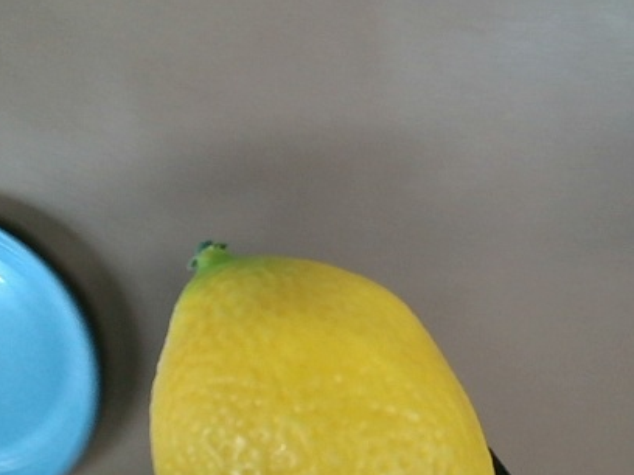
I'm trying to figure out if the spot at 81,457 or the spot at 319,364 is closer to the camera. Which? spot at 319,364
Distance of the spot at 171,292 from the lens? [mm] 373
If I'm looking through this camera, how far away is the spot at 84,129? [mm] 357
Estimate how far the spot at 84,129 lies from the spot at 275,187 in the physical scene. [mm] 112
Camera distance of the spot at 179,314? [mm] 125
